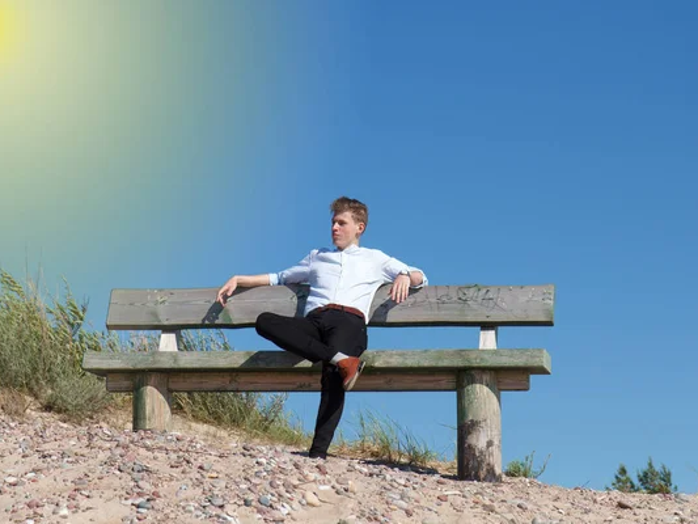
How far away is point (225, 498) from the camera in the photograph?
16.9 feet

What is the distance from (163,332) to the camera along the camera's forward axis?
7.54 meters

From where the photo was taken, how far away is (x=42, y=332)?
9.54 metres

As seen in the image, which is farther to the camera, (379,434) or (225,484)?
(379,434)

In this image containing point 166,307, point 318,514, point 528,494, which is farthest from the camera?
point 166,307

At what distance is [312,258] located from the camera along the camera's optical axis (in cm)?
716

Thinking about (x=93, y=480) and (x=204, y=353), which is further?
(x=204, y=353)

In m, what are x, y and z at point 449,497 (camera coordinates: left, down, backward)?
(-0.62, 1.45, -5.76)

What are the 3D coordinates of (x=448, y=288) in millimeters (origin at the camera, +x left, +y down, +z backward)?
(-751, 203, -7055)

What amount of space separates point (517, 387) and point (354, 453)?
2278 mm

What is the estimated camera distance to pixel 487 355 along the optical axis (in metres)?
6.64

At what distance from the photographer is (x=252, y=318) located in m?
7.30

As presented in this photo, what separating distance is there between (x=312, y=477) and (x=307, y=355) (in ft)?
3.67

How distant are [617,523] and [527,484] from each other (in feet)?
4.66

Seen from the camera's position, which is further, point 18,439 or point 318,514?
point 18,439

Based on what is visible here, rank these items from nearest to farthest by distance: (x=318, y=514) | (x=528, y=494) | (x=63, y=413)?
(x=318, y=514) → (x=528, y=494) → (x=63, y=413)

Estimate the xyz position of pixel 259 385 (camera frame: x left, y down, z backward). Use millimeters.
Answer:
(684, 951, -7169)

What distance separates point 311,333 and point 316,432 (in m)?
0.70

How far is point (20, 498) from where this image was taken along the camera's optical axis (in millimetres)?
5186

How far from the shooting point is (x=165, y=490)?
5225 millimetres

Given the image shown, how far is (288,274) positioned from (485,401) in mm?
1810

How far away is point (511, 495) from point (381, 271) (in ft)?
6.40

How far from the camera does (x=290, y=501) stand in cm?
518
